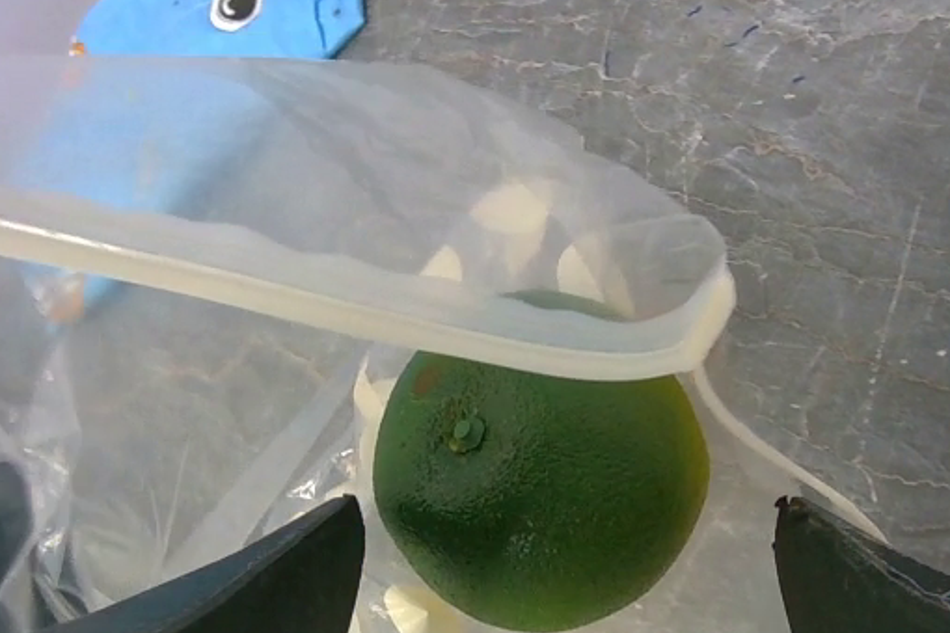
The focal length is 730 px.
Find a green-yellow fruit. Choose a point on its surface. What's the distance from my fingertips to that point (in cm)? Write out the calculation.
Where the fingertips would meet: at (566, 507), depth ≈ 14.9 cm
Green-yellow fruit: at (541, 498), depth ≈ 13.5 cm
Ahead = object depth − fingertip depth = 13.5 − 14.9 = -1.4 cm
Right of the fingertips ≈ -0.5 cm
Down from the fingertips ≈ -0.3 cm
Total distance = √(ahead² + right² + down²) = √((-1.4)² + (-0.5)² + (-0.3)²) = 1.5 cm
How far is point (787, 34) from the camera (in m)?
0.292
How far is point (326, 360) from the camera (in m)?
0.374
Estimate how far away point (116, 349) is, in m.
0.446
